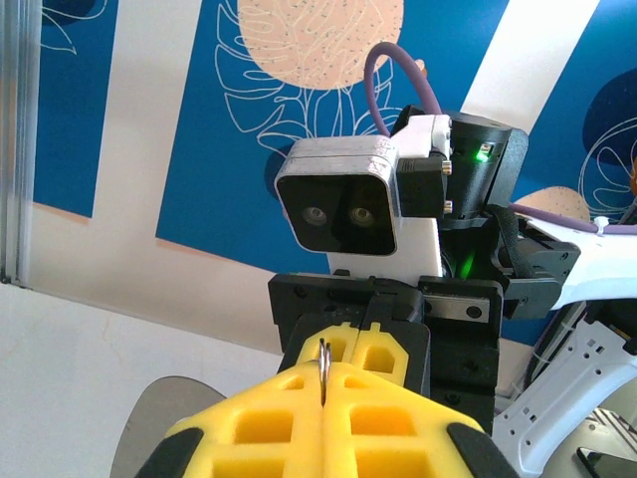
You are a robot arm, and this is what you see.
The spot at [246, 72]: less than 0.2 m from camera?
no
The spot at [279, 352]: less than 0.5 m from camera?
no
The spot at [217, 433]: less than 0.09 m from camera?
yes
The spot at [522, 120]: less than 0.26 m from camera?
no
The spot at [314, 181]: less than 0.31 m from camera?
yes
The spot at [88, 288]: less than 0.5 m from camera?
no
